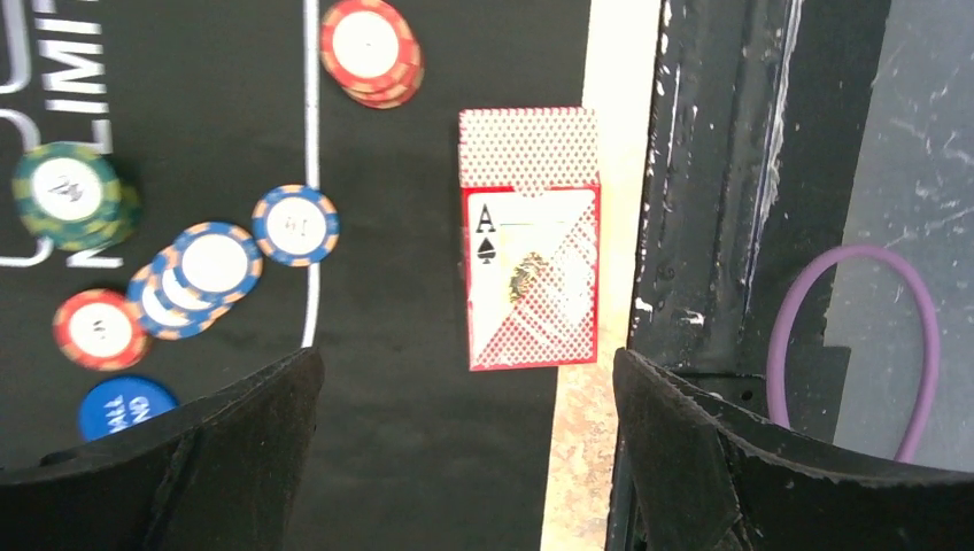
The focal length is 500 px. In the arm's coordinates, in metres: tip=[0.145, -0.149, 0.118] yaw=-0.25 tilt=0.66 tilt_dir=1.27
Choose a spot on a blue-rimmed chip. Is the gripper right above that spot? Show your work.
Blue-rimmed chip: pixel (295, 215)
Going straight down, the gripper lands at: (468, 295)
Error right in the picture ≈ -0.084 m
Error up in the picture ≈ 0.037 m
Picture right, in the arm's axes = (cos(yaw), sin(yaw)) = (cos(-0.25), sin(-0.25)) = (0.969, -0.247)
Picture up, in the arm's axes = (-sin(yaw), cos(yaw)) = (0.247, 0.969)
Move = error right × picture right + error up × picture up = -0.084 × (0.969, -0.247) + 0.037 × (0.247, 0.969) = (-0.072, 0.057) m
Goal = tip + move = (0.145, -0.149) + (-0.072, 0.057) = (0.073, -0.092) m
Length of the move = √((-0.072)² + 0.057²) = 0.092 m
Lined up (within 0.02 m)? 0.092 ≥ 0.02, so no
